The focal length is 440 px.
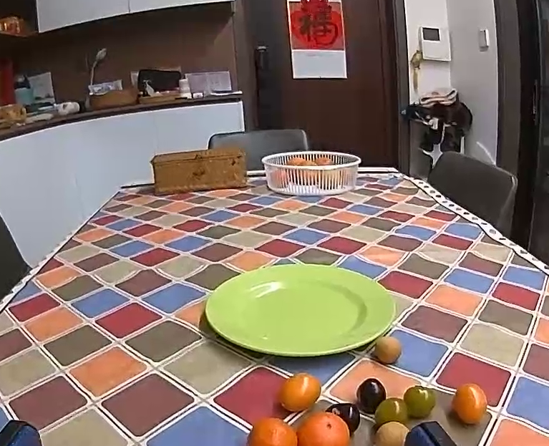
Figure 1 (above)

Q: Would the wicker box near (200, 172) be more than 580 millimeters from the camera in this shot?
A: Yes
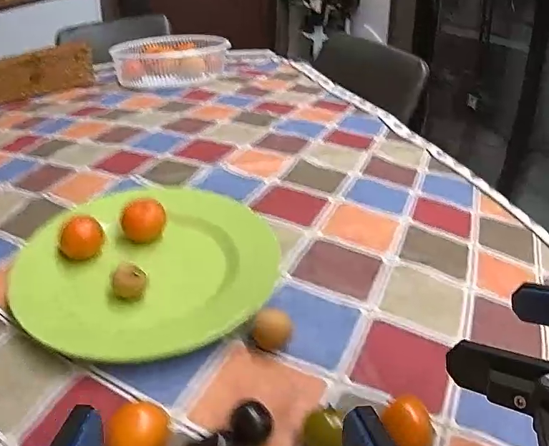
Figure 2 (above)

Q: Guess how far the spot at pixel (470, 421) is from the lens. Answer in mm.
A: It's roughly 235 millimeters from the lens.
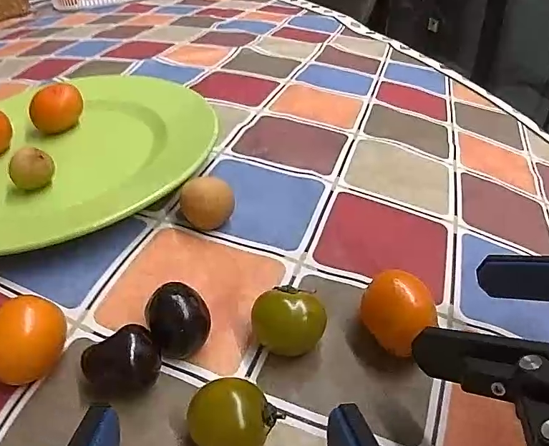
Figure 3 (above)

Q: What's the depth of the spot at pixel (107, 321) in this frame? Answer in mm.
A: The depth is 169 millimeters.
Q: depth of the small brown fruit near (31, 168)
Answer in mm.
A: 219 millimeters.
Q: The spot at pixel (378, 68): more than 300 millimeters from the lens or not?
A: Yes
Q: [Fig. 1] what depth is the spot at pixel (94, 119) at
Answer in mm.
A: Roughly 2020 millimeters.
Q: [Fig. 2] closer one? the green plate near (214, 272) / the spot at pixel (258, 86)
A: The green plate near (214, 272) is closer.
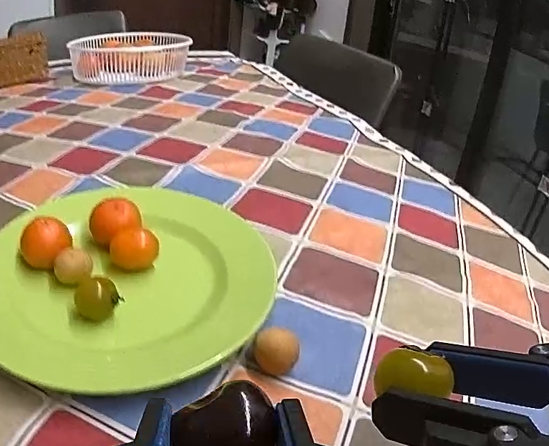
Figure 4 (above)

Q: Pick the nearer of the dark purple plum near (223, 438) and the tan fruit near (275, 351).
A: It's the dark purple plum.
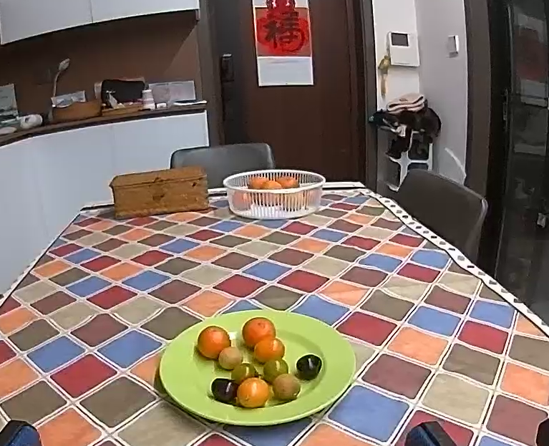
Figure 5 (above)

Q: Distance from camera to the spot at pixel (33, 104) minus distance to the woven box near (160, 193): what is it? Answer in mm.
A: The gap is 1002 millimeters.
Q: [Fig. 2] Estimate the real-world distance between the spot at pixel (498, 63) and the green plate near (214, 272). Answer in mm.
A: 1571 millimeters
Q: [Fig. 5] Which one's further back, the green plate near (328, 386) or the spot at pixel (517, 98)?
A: It would be the spot at pixel (517, 98).
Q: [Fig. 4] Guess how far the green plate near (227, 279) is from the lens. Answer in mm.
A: It's 292 millimeters away.
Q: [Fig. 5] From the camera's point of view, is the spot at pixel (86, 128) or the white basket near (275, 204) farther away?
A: I think the spot at pixel (86, 128).
